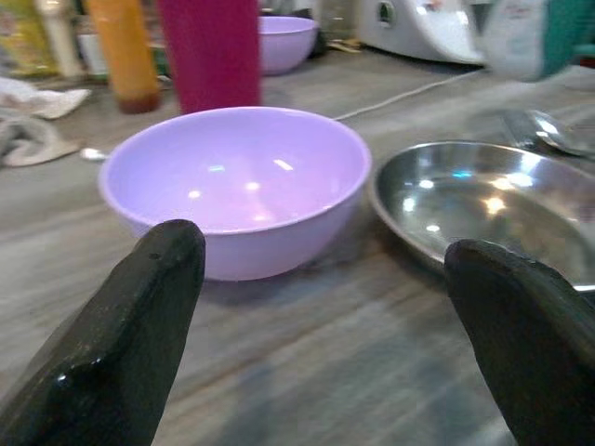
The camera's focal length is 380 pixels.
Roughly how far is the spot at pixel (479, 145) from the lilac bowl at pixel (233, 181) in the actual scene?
Approx. 17.8 centimetres
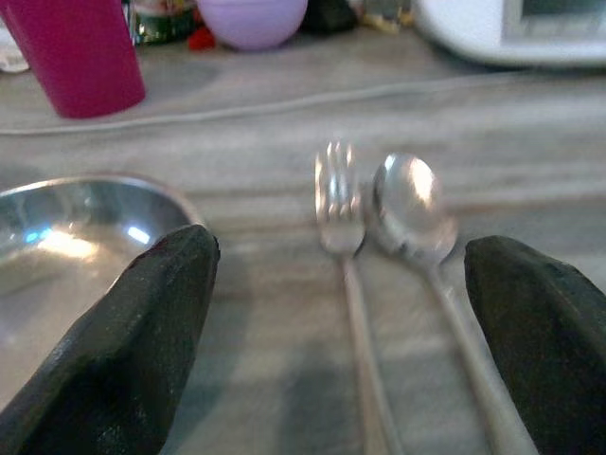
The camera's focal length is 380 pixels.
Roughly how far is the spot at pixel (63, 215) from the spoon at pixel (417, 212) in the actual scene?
Approx. 17.9 centimetres
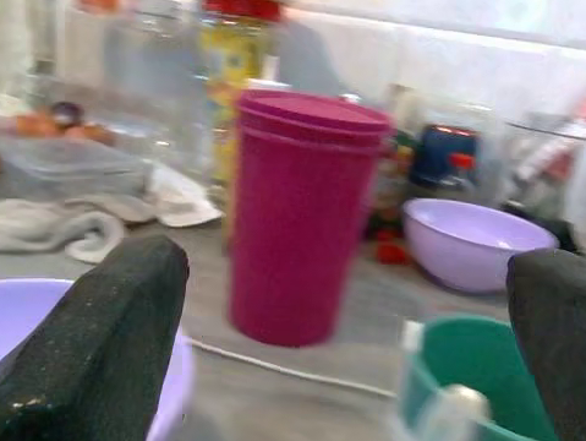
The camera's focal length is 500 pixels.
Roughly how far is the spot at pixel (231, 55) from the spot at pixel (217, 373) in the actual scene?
Approx. 42.8 centimetres
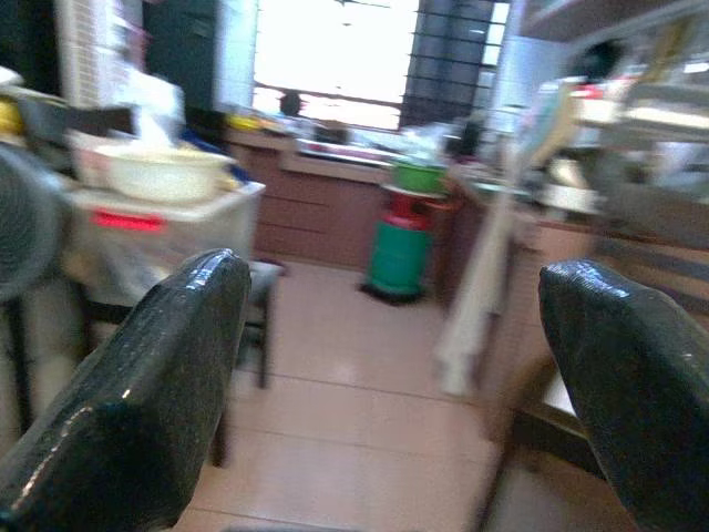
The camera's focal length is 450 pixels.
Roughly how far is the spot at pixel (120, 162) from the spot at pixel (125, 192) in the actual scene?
Approx. 5.9 centimetres
